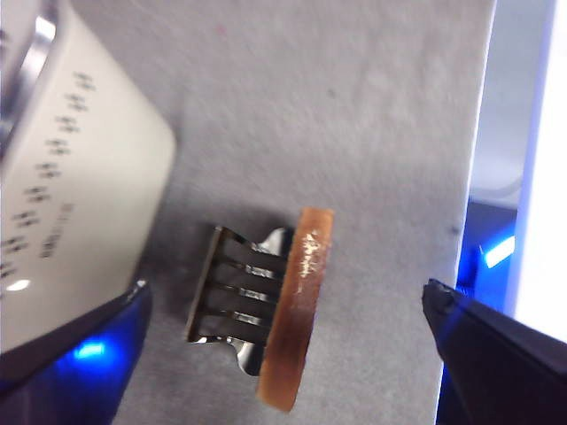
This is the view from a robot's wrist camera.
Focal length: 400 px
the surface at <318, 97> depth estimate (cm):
37
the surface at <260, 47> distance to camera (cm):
39
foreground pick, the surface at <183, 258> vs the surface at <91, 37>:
surface at <91, 37>
